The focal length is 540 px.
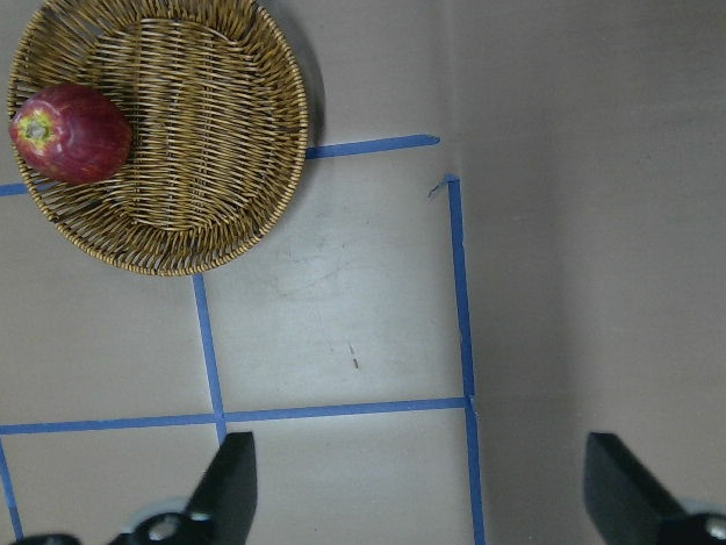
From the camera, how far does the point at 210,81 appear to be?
45.3cm

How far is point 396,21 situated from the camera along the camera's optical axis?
0.441 meters

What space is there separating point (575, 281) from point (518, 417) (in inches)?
5.25

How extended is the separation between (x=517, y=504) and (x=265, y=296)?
30.5 centimetres

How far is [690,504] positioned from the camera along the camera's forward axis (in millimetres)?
488

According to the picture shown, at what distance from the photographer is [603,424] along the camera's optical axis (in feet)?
1.583

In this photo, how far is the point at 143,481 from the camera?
0.534 m

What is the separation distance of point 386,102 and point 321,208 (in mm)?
105

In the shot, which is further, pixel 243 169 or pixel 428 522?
pixel 428 522

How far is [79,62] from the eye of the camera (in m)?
0.453

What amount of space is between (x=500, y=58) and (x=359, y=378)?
30.2cm

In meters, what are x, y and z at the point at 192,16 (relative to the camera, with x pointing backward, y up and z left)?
(-0.443, 0.211, 0.141)

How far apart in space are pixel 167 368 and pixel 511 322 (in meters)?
0.322

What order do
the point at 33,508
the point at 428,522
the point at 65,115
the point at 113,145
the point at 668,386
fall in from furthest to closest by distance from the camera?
the point at 33,508, the point at 428,522, the point at 668,386, the point at 113,145, the point at 65,115

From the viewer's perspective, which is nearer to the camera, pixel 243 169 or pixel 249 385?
pixel 243 169

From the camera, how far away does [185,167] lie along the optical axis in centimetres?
46.9

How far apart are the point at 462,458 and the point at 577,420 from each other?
0.360ft

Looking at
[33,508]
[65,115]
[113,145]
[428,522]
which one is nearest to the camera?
[65,115]

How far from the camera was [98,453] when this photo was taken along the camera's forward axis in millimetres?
533

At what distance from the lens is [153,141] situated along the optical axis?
466 millimetres

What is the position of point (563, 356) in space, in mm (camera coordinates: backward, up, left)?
(-475, -74, -178)

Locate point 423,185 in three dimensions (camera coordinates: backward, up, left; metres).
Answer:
(-0.461, 0.075, -0.052)

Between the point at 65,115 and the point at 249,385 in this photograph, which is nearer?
the point at 65,115
